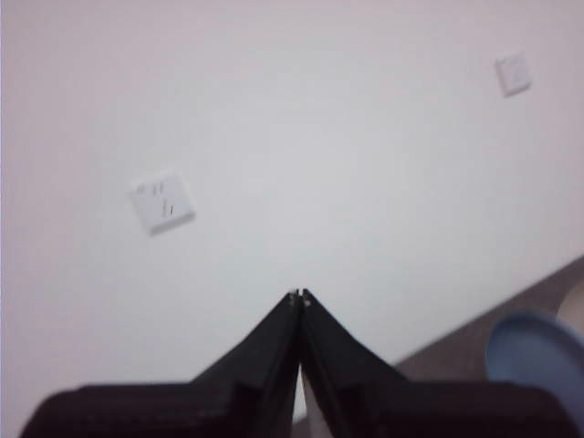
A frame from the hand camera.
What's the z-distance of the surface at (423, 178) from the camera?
~912 mm
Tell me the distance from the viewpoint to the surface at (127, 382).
~753 mm
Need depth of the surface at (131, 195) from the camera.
~739 mm
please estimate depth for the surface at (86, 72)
~701 mm
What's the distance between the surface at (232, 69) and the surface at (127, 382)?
~603 mm
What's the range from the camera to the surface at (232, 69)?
~769 mm
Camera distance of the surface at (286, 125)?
~809 mm
